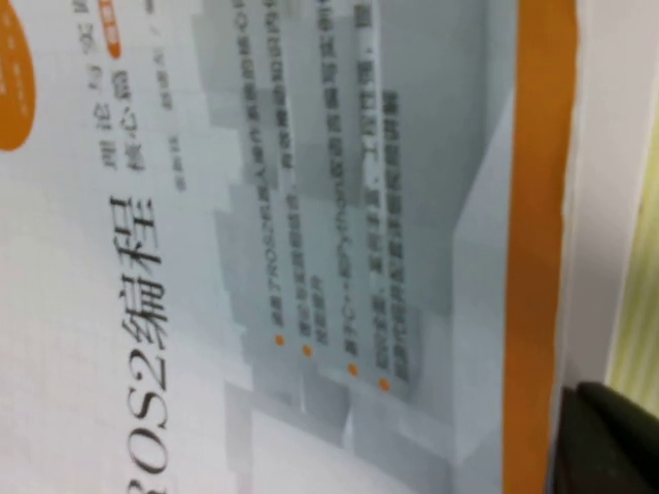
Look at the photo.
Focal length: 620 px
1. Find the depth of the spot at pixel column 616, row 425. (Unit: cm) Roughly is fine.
Approximately 10 cm.
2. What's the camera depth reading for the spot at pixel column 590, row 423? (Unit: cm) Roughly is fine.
Approximately 10 cm.
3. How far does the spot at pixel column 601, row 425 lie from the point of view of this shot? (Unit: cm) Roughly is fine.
Approximately 10 cm.
